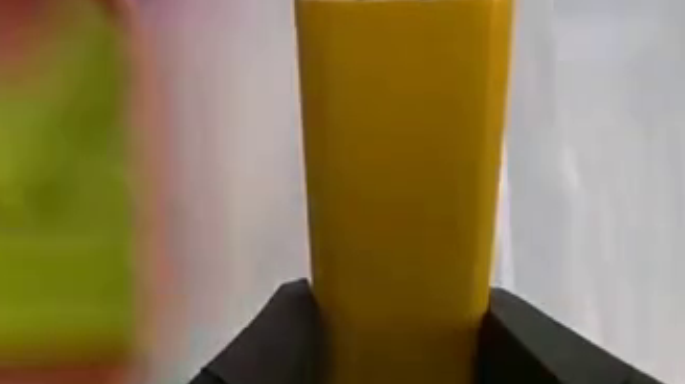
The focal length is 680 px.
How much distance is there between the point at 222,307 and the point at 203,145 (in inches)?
2.52

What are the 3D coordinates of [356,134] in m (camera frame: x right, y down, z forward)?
(0.002, -0.007, 0.082)

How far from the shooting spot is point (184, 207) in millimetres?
264

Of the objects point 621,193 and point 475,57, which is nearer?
point 475,57

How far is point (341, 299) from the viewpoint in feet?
0.298

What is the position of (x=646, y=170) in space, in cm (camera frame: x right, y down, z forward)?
(11.5, -0.8, 25.9)

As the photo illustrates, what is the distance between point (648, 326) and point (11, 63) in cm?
25.9

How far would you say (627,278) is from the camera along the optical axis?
0.850 feet

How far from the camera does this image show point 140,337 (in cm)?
24.6

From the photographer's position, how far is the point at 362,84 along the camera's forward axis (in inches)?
3.12

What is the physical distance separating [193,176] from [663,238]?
0.595 ft

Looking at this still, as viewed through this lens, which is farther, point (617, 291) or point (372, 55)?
point (617, 291)

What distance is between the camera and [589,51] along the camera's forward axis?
0.260 meters

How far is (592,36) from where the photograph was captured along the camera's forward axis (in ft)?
0.853

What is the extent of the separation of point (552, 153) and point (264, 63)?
11.6 centimetres

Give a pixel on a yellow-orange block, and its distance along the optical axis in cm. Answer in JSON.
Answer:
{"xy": [402, 213], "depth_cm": 8.5}

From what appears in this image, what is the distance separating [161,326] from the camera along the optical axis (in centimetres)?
25.3
